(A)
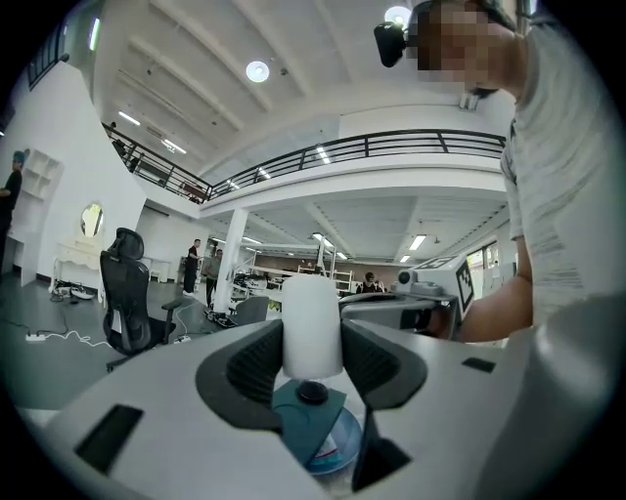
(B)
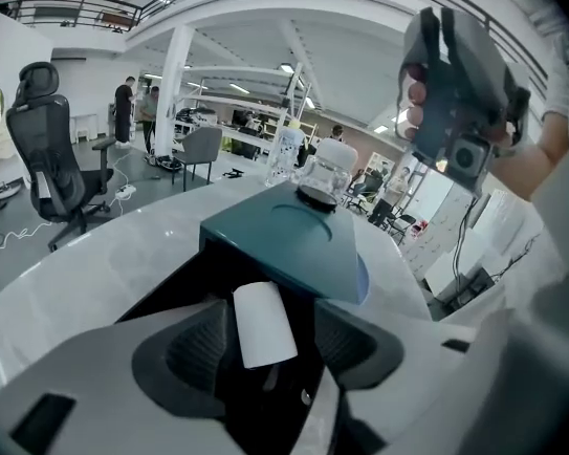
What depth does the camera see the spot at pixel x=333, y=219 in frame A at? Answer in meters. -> 3.64
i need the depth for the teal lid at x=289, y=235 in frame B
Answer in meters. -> 0.16
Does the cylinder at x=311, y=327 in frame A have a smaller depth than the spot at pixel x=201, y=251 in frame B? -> Yes.
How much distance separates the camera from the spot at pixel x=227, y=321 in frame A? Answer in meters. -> 2.24
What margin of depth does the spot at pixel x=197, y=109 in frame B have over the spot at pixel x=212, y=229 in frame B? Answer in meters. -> 1.70
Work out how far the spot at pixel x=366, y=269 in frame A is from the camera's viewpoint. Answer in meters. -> 6.14
